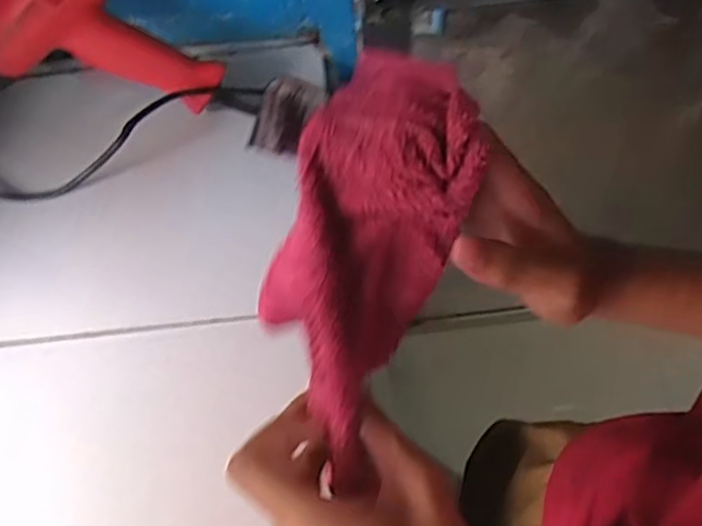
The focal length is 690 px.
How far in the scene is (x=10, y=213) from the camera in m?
0.65

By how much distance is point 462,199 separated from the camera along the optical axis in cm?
27.8

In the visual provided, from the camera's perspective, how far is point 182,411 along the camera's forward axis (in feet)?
1.90

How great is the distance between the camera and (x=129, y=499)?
1.816 feet

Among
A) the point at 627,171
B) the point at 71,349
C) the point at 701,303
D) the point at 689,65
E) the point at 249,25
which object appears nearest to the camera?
the point at 701,303

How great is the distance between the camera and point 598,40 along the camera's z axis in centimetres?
203.7

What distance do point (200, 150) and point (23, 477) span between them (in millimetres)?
329

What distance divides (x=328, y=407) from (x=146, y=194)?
1.441 ft

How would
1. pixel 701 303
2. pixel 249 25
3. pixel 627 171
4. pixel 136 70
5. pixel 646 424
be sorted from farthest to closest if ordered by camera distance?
pixel 627 171 > pixel 249 25 > pixel 136 70 > pixel 646 424 > pixel 701 303

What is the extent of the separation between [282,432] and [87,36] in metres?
0.46

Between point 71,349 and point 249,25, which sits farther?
point 249,25

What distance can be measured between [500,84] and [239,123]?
1.45 meters

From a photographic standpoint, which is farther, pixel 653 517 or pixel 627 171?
pixel 627 171

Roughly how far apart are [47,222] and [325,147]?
45.6cm

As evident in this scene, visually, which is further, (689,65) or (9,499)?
(689,65)

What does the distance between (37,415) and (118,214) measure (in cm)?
20.4

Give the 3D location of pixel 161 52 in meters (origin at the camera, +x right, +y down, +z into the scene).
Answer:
(-0.173, -0.192, 0.630)

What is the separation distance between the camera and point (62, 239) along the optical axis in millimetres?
661

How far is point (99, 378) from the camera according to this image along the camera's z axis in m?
0.57

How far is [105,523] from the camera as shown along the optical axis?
0.55m

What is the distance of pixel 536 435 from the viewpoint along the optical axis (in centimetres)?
63.4

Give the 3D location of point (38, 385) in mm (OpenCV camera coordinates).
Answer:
(-256, 101, 568)

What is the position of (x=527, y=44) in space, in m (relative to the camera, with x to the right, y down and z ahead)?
(0.519, -0.642, 2.007)
